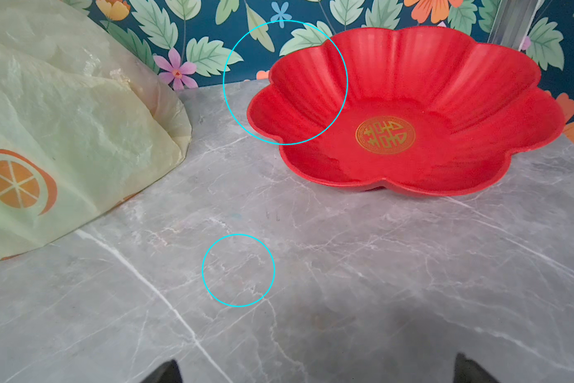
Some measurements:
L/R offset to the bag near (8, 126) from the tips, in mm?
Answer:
199 mm to the left
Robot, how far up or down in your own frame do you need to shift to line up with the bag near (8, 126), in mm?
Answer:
55 mm up
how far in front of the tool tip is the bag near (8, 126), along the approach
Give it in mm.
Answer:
128 mm
